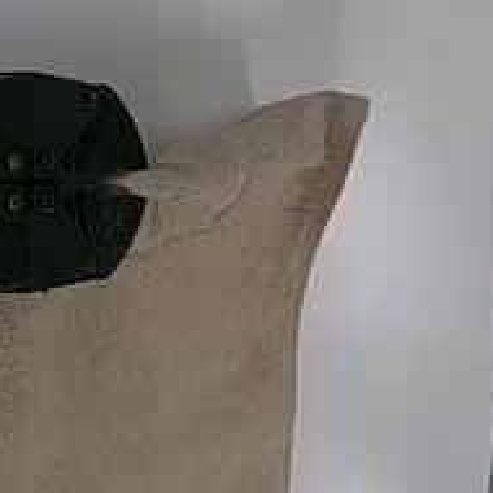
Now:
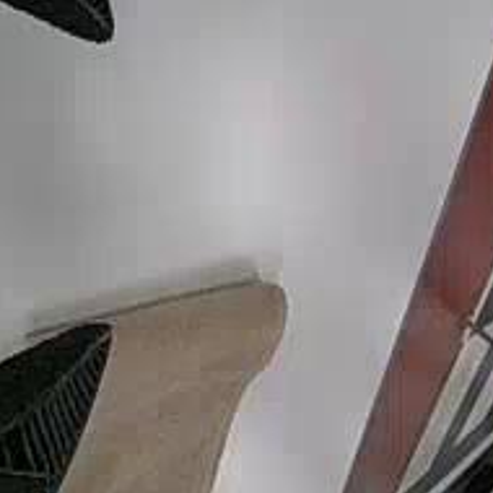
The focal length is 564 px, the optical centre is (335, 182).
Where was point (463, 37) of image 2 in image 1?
[484, 56]
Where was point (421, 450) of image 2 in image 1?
out of view
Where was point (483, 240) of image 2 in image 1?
out of view
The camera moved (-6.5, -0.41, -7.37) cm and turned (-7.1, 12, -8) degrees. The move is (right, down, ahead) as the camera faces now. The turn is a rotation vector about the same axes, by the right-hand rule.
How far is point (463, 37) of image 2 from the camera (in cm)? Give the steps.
In image 1: (484, 56)
Lens distortion: small
With the camera's turn undone = (484, 56) rotated by (7.1, -12, 8) degrees = (386, 0)
Shift in x = 386 - 463 = -77 px
Pixels from centre = 386 - 335 = 51 px
Depth = (focal length * move right - pixels from centre * move ahead) / shift = (564 * (-6.5) - 51 * (-7.37)) / (-77) = (-3666 - (-375.87)) / (-77) = -3290.13 / (-77) = 42.7 cm
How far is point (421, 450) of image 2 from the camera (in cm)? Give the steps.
In image 1: out of view, so can't triangulate
Depth ≈ 448.6 cm
